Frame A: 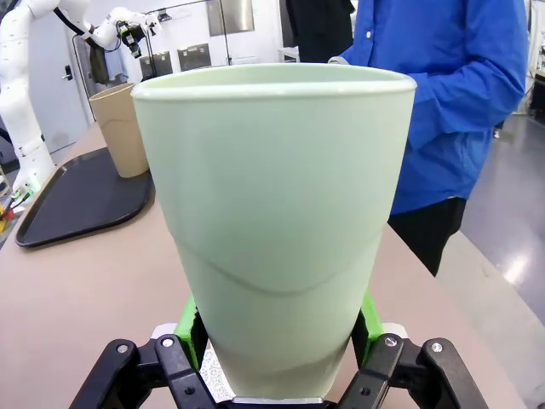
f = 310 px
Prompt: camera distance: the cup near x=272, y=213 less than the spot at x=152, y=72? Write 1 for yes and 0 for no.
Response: 1

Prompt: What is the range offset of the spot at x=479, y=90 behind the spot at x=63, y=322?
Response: 3.6 inches

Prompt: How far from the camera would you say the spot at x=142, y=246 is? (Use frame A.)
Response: 14.2 inches

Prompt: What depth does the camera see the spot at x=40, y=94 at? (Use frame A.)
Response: 120.0 inches

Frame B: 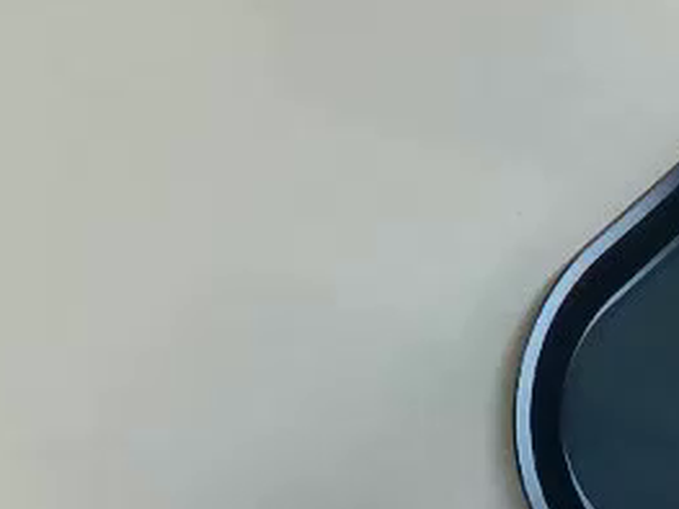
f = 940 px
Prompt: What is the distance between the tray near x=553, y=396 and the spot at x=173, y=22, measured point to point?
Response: 6.0 inches

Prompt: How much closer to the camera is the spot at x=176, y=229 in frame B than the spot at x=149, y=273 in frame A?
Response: 2.5 inches

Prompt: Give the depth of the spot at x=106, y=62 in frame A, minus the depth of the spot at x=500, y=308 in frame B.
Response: 110.6 inches

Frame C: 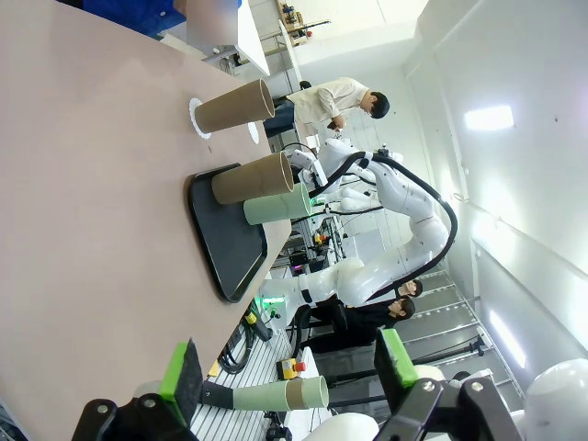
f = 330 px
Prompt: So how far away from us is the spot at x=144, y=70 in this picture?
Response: 19.5 inches

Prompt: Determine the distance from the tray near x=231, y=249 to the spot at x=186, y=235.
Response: 6.7 inches

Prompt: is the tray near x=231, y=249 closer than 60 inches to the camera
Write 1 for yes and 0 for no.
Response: 1

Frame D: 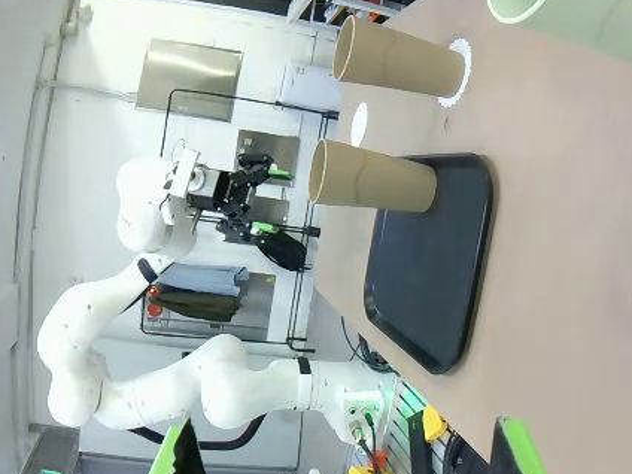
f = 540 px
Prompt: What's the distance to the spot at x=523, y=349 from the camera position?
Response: 18.8 inches

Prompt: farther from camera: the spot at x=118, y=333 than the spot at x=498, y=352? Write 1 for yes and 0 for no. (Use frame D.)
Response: 1

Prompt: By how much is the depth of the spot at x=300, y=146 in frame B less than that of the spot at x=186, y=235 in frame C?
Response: 11.1 inches

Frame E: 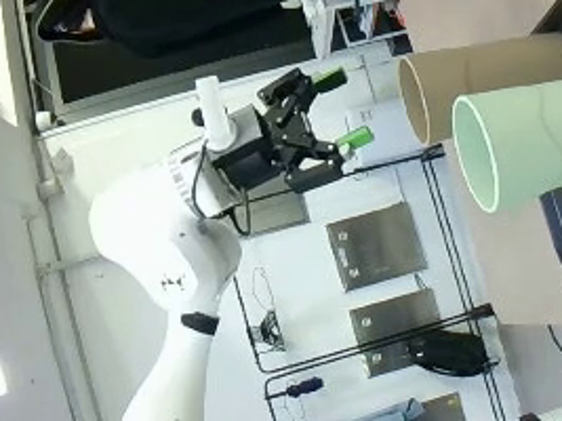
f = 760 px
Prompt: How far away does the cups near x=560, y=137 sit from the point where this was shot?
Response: 19.7 inches

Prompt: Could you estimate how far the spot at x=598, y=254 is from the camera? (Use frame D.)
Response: 15.7 inches

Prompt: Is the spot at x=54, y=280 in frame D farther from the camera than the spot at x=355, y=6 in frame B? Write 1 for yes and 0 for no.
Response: 1

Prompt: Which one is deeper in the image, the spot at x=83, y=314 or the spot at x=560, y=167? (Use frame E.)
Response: the spot at x=83, y=314

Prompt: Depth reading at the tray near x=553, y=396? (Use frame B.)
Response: 9.4 inches

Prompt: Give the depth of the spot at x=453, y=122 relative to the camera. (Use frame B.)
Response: 10.2 inches

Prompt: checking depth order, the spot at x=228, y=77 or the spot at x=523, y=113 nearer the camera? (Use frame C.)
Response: the spot at x=228, y=77

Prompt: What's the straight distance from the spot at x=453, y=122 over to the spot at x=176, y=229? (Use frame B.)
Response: 3.2 inches

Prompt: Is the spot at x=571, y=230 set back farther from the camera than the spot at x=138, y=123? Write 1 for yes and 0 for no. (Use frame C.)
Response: 1

